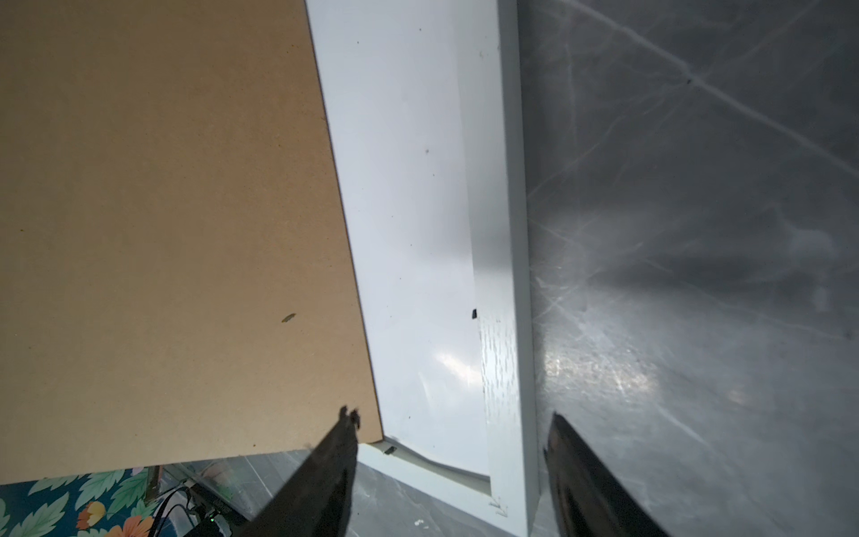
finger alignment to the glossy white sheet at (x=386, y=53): Left by 27 millimeters and up by 105 millimeters
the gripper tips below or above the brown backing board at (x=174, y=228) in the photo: Below
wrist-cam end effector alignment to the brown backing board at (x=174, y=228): Left by 155 millimeters and up by 25 millimeters
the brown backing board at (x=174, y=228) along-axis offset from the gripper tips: 101 millimeters
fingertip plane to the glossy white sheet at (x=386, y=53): 107 millimeters
